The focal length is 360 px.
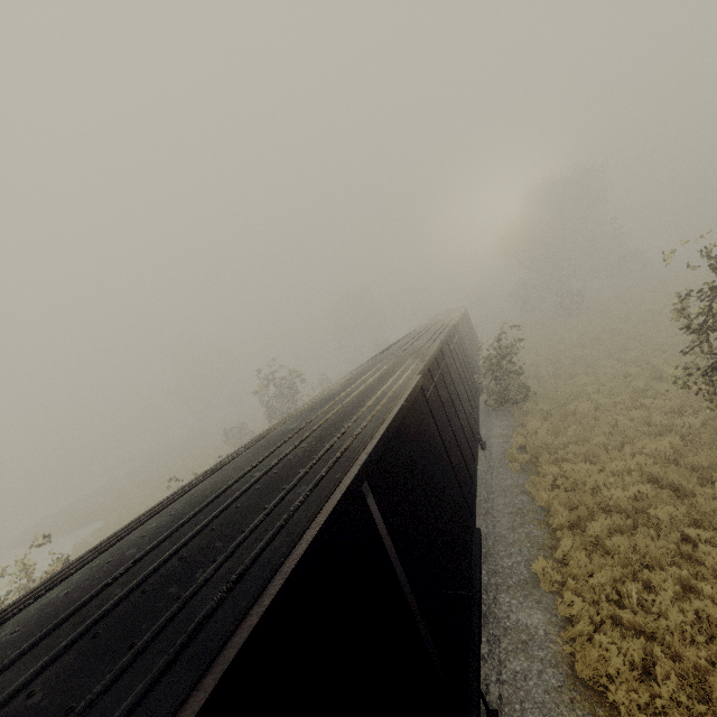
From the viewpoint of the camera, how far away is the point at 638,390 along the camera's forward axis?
15.0 metres

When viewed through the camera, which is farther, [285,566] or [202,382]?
[202,382]

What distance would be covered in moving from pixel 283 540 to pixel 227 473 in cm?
203

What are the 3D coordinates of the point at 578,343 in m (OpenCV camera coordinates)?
(15.78, -1.08, 25.70)

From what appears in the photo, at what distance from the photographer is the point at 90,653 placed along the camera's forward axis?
2037 millimetres

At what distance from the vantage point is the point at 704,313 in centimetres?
793

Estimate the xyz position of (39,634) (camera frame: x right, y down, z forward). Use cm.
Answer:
(-201, 174, 226)

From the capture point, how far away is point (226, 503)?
3453 mm

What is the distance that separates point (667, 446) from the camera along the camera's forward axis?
394 inches

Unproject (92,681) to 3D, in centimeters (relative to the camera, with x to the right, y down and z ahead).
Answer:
(-138, 167, 185)

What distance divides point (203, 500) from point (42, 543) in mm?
8381

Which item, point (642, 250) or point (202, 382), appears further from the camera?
point (202, 382)

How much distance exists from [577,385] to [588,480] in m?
8.01

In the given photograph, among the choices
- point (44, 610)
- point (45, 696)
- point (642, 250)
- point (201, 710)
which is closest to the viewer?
point (201, 710)

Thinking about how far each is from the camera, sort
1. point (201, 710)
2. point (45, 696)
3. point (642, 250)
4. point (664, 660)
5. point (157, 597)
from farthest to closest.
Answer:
point (642, 250), point (664, 660), point (157, 597), point (45, 696), point (201, 710)

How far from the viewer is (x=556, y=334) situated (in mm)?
30375

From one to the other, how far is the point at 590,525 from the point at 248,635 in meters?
8.99

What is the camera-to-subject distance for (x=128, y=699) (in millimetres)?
1696

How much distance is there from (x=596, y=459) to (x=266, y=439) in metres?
10.6

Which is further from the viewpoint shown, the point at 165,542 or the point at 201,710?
the point at 165,542

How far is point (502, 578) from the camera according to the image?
791cm
